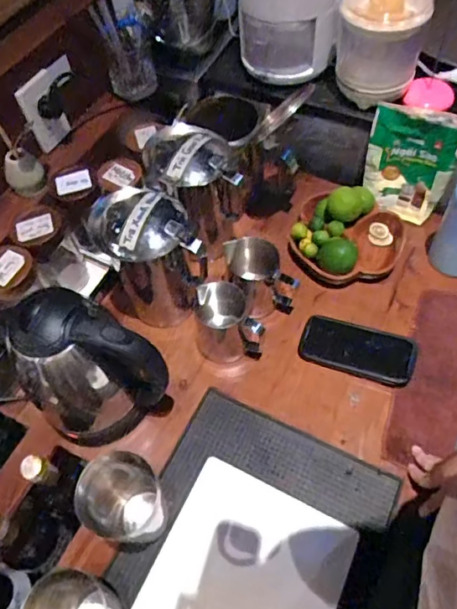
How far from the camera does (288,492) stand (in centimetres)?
69.3

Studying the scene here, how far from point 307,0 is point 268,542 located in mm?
766

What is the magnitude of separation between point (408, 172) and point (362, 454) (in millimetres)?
457

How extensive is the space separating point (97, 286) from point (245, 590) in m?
0.508

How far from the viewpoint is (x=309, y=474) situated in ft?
2.288

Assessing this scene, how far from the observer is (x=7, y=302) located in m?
0.707

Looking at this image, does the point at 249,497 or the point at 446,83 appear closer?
the point at 249,497

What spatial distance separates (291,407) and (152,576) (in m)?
0.277

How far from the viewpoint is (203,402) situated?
74.0 centimetres

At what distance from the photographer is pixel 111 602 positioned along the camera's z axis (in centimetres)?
61.5

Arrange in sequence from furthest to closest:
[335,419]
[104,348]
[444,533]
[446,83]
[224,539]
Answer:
[446,83] → [335,419] → [224,539] → [104,348] → [444,533]

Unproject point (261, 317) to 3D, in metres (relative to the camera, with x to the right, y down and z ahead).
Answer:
(0.053, 0.019, 0.812)

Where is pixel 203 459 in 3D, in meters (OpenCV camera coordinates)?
(-0.034, 0.211, 0.710)

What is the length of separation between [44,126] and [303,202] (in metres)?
0.453

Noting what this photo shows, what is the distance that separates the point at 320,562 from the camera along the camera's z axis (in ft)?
2.069

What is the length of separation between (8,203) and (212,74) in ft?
1.408

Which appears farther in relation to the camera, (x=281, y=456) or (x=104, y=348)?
(x=281, y=456)

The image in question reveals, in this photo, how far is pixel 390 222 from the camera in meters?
0.865

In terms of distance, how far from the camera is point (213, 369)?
803 millimetres

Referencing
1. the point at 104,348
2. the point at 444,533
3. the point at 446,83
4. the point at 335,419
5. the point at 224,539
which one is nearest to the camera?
the point at 444,533

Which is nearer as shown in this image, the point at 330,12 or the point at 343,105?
the point at 330,12

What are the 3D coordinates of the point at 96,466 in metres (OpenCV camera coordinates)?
(-0.136, 0.166, 0.538)

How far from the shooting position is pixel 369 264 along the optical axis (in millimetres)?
826
